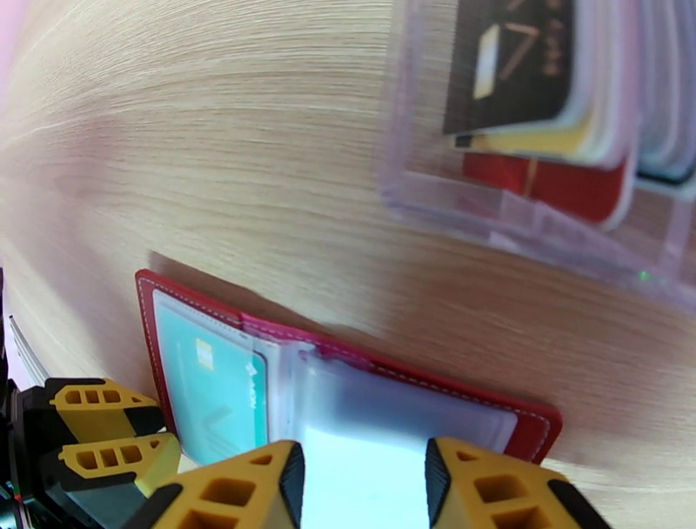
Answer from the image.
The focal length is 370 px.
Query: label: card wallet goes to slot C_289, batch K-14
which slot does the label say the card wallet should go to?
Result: slot C_289
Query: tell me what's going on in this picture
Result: a red card wallet lies open on a wood-grain surface near a clear plastic box of cards, with yellow and black gripper fingers at the bottom edge.
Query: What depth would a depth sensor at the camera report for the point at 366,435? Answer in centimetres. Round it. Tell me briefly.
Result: Roughly 10 cm.
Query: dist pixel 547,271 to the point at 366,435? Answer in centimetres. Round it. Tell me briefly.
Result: It comes to 7 cm.
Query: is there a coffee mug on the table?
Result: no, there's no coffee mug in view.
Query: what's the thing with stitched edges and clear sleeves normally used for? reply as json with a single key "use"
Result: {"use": "holding and carrying cards"}
